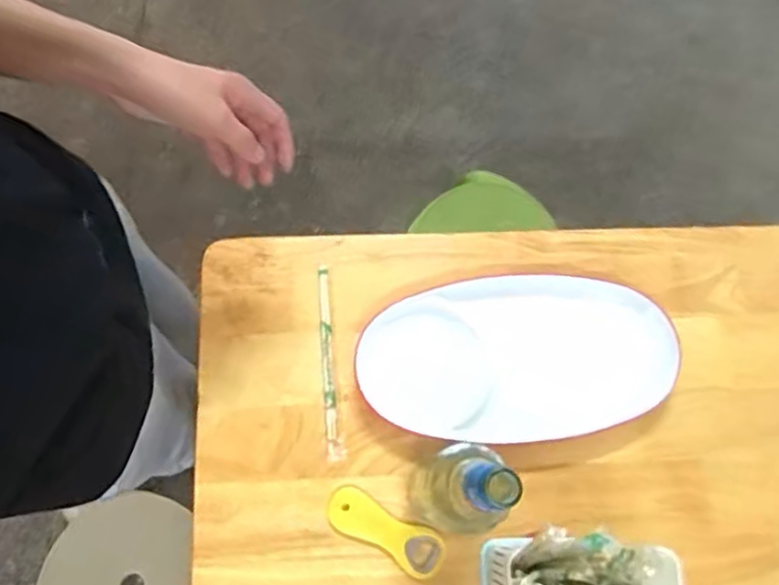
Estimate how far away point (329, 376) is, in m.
0.728
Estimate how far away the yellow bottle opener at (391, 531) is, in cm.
68.6
